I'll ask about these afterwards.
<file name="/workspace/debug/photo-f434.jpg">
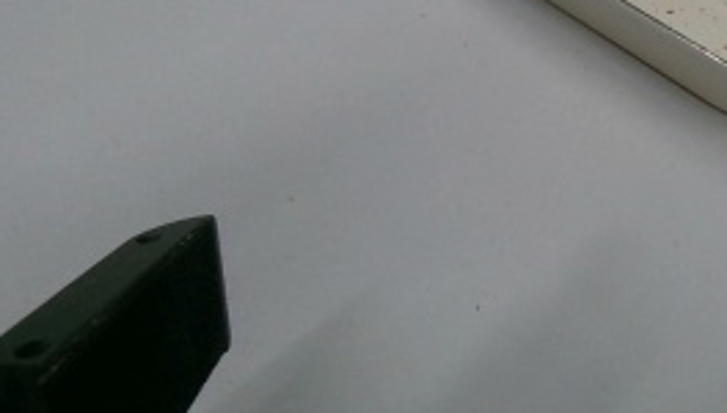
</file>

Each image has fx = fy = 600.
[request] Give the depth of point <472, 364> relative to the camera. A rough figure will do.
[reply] 12 centimeters.
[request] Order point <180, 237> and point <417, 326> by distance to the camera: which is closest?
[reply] Point <180, 237>.
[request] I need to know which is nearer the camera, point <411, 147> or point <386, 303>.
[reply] Point <386, 303>.
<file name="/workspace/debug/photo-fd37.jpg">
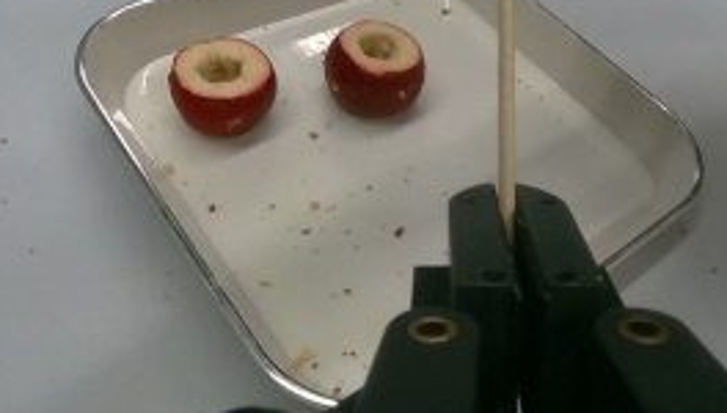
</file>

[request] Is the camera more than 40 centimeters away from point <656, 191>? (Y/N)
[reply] N.
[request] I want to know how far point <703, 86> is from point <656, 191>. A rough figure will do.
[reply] 7 centimeters.
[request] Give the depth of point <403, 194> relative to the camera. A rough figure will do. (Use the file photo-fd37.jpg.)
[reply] 18 centimeters.
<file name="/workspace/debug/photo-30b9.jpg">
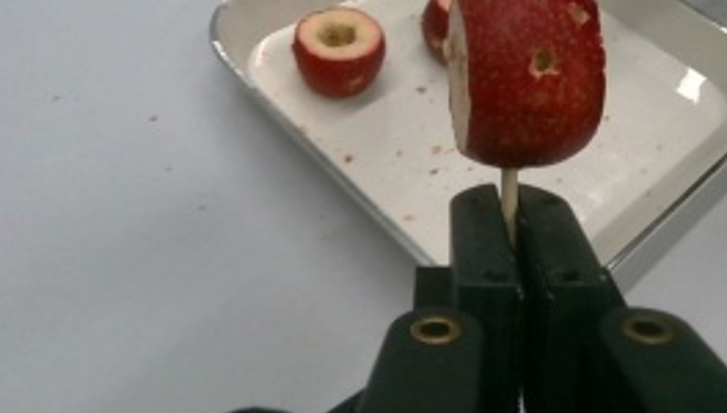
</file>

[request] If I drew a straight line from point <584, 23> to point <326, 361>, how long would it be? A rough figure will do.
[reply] 11 centimeters.
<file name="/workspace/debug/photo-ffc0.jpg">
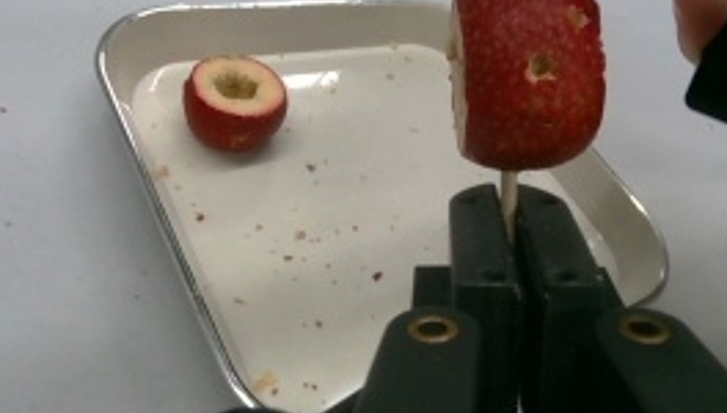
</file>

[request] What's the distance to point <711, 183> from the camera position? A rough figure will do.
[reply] 26 centimeters.
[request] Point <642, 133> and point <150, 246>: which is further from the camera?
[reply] Point <642, 133>.
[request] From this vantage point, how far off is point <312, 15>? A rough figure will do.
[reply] 22 centimeters.
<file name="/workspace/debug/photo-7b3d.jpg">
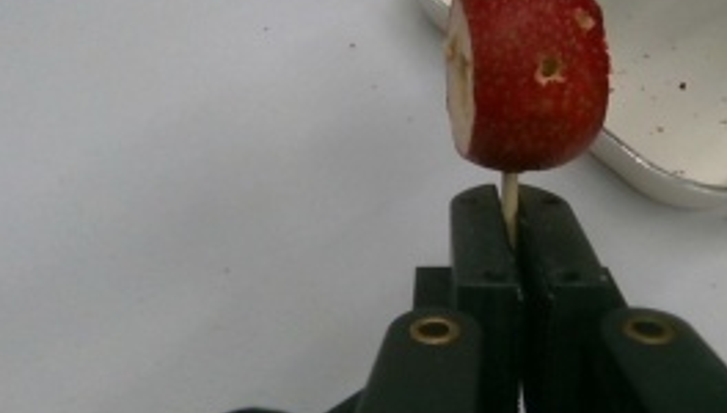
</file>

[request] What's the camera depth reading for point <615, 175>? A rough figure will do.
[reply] 17 centimeters.
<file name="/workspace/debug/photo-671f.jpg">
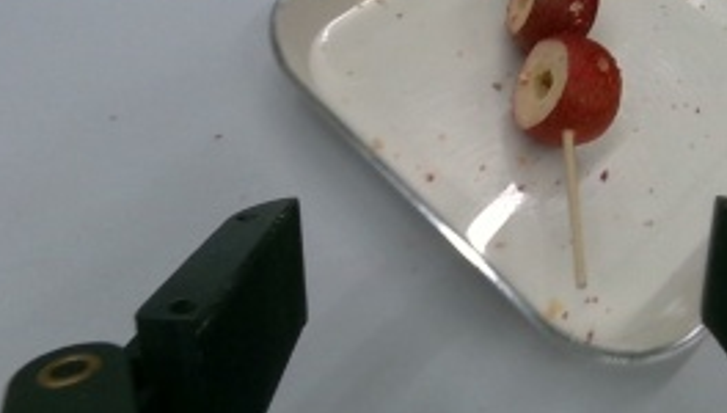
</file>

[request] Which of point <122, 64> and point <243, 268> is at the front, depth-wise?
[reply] Point <243, 268>.
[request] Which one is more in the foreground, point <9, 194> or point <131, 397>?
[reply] Point <131, 397>.
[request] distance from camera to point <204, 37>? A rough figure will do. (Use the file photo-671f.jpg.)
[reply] 20 centimeters.
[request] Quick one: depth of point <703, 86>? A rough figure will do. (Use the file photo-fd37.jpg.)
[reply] 23 centimeters.
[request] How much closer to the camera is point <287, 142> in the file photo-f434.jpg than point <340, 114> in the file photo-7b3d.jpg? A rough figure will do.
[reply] 4 centimeters.
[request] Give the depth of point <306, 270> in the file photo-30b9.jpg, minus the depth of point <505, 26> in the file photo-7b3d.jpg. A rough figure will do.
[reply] 9 centimeters.
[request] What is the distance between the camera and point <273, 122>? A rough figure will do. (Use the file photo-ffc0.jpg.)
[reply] 18 centimeters.
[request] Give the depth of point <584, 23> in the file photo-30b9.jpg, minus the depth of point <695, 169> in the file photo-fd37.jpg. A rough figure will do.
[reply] -10 centimeters.
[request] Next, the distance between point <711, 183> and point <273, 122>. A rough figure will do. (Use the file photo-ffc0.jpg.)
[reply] 20 centimeters.
